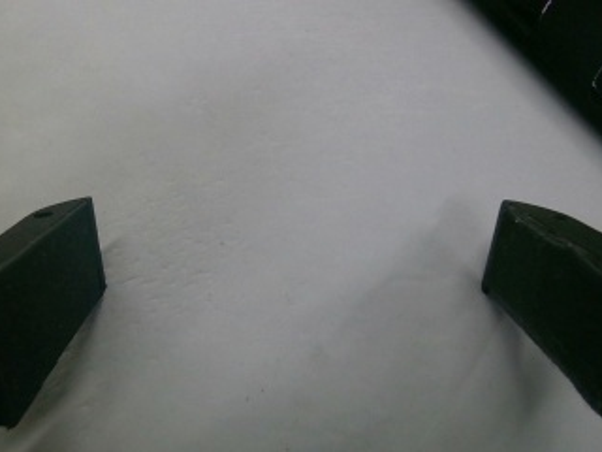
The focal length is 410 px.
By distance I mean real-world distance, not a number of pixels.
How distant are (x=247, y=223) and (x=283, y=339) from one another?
3.0 centimetres

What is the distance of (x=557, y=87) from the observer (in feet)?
0.43

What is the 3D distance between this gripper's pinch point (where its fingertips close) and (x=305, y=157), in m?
0.02

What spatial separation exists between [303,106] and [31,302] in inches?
3.40

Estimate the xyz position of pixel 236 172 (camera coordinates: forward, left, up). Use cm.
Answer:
(10.8, 1.8, 1.4)

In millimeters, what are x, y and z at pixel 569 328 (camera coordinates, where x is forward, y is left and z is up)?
(70, -44, -17)

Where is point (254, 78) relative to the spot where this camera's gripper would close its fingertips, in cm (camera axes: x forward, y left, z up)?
(1.1, 1.5, 4.7)

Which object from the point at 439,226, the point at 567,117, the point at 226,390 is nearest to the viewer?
the point at 226,390

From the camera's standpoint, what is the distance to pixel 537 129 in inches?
4.90

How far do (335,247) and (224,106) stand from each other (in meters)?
0.05

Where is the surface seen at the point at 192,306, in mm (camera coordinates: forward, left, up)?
(92, 25, -18)

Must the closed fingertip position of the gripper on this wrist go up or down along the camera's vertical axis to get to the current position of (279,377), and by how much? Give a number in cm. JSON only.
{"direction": "down", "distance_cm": 3.1}

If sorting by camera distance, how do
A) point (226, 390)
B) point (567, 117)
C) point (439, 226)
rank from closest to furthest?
point (226, 390)
point (439, 226)
point (567, 117)

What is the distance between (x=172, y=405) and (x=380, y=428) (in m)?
0.04

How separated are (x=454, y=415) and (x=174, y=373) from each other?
0.197 feet

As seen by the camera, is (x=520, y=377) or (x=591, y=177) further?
(x=591, y=177)

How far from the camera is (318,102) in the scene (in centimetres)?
12.1

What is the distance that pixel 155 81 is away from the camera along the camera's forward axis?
119 mm

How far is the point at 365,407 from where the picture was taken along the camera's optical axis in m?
0.09

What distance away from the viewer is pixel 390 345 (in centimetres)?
9.3

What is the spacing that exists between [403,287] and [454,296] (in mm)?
12

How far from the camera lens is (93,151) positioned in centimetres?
10.7

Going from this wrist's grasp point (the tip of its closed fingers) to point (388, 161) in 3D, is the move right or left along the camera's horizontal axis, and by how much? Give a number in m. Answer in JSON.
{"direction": "right", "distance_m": 0.023}

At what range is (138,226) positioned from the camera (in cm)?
9.9

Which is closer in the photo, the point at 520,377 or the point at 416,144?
the point at 520,377

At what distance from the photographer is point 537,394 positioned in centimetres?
9.2

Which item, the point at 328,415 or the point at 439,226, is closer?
the point at 328,415
